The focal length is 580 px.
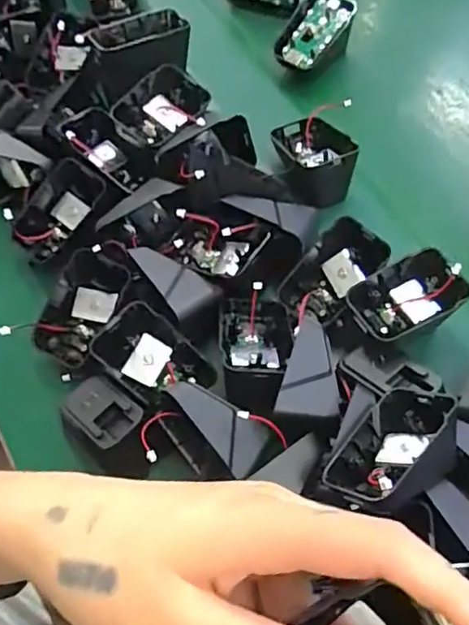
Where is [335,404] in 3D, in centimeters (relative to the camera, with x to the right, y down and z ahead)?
(5.7, 5.2, 31.7)

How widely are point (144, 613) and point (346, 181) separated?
32.2 cm

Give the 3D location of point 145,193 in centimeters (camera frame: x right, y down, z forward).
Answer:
(-5.7, -7.6, 40.0)

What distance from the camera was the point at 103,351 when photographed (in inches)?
13.56

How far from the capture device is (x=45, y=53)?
0.52 meters

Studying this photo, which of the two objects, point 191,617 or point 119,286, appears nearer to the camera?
point 191,617

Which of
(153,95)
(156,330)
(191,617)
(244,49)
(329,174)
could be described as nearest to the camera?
(191,617)

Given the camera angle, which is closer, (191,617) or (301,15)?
(191,617)

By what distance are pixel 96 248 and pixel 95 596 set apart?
24.1 centimetres

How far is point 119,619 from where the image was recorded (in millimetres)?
170

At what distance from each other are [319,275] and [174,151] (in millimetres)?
135

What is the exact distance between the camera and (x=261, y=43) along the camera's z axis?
1.811 feet

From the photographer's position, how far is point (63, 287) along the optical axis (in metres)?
0.38

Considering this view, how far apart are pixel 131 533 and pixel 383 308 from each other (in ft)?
0.74

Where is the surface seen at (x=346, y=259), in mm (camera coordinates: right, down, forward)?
(73, -34, 373)

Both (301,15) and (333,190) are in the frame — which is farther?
(301,15)

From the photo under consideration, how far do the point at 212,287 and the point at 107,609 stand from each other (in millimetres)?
223

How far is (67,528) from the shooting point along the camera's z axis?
18.9 centimetres

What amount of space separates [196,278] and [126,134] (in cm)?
13.0

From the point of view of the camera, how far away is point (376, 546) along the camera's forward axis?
159 mm

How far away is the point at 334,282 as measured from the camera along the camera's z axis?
1.217 feet

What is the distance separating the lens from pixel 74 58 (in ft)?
1.68

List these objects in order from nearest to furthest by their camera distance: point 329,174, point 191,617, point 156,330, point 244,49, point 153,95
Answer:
point 191,617 < point 156,330 < point 329,174 < point 153,95 < point 244,49
